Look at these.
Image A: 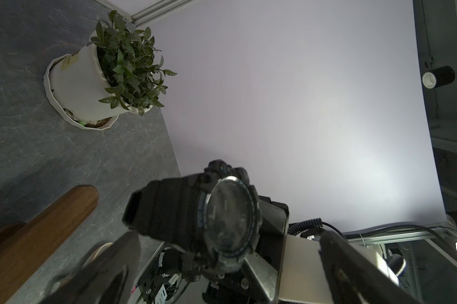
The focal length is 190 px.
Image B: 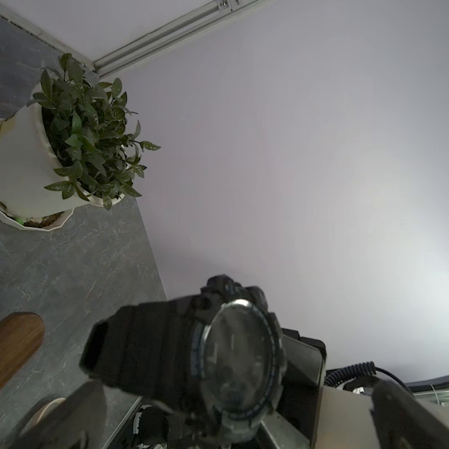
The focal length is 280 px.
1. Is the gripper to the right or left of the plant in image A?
right
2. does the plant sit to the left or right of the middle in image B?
left
